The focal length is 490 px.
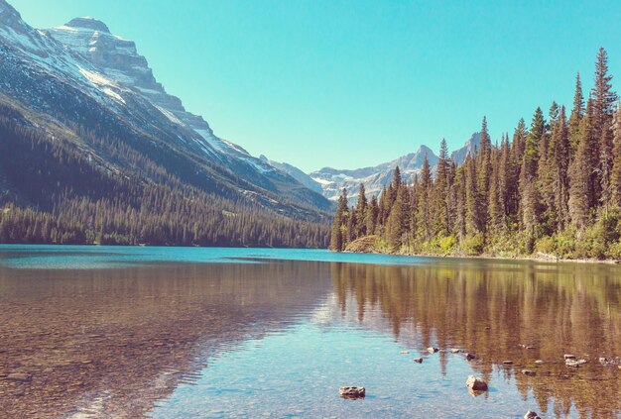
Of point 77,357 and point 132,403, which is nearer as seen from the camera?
point 132,403

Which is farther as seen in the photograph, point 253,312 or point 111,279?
point 111,279

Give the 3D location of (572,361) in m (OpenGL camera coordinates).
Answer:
(9.32, -5.39, -17.58)

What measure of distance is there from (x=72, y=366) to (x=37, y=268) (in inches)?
2185

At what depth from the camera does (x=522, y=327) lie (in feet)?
83.1

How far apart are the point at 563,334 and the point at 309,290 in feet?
78.9

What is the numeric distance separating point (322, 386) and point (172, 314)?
16028 mm

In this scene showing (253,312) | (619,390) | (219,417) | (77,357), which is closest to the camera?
(219,417)

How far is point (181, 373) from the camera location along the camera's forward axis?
16000 millimetres

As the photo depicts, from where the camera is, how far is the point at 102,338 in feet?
69.8

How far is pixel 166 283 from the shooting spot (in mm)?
48500

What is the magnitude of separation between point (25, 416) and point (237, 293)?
95.6ft

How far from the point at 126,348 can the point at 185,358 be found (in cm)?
296

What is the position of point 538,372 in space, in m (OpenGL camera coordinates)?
(7.53, -5.41, -16.38)

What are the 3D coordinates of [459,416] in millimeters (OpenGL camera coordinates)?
(3763, -5226, -12477)

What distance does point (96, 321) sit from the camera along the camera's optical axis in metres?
25.4

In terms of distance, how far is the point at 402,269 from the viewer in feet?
251

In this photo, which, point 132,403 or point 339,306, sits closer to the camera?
point 132,403

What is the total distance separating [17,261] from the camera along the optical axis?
262 ft

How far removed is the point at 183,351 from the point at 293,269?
58.1m

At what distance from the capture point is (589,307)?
3253 centimetres

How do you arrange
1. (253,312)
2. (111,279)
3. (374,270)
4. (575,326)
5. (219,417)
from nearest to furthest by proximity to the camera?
1. (219,417)
2. (575,326)
3. (253,312)
4. (111,279)
5. (374,270)

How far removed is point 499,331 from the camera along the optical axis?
79.3ft
